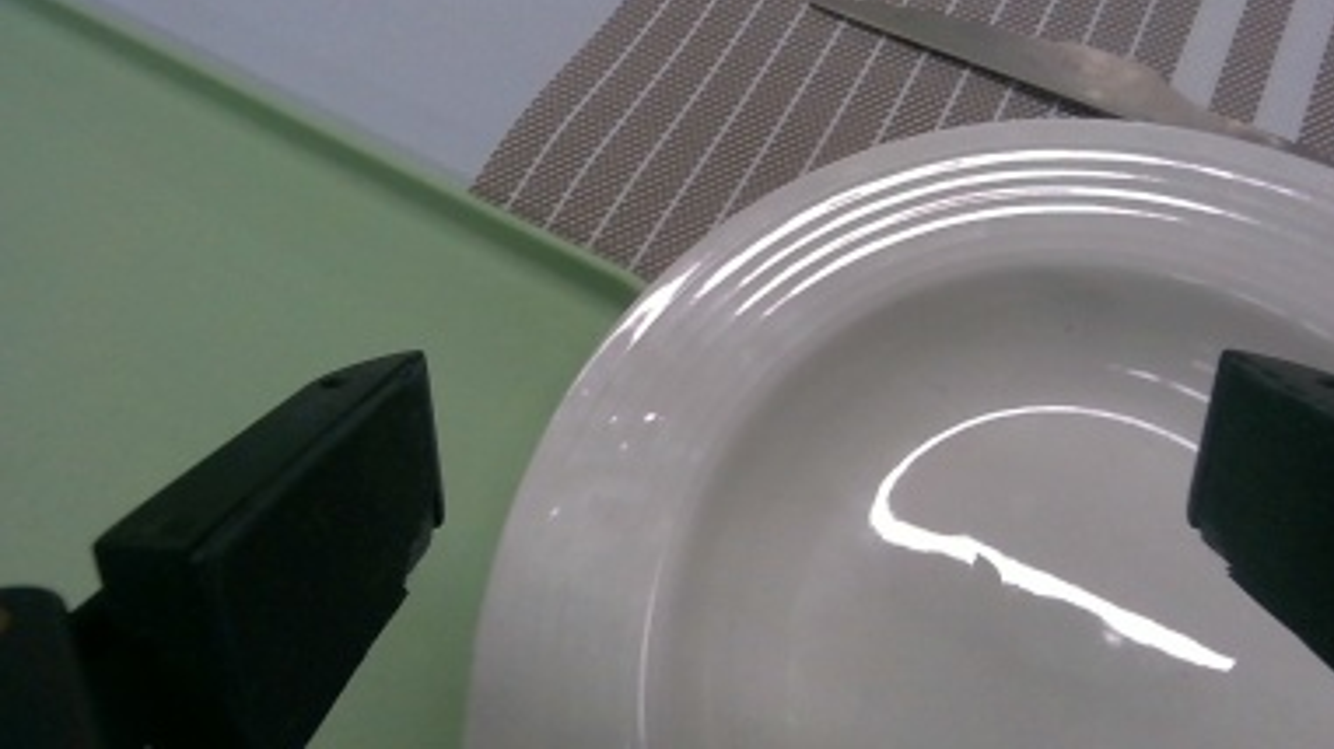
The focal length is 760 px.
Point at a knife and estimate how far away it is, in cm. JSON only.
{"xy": [1031, 57], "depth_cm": 20.7}
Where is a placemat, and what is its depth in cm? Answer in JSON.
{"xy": [789, 103], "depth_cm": 20.7}
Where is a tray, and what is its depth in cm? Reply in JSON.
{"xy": [211, 260], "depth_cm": 19.6}
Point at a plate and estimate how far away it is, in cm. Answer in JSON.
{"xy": [978, 488], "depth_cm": 15.5}
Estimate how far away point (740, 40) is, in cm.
21.6
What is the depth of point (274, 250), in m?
0.20
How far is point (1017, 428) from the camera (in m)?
0.16
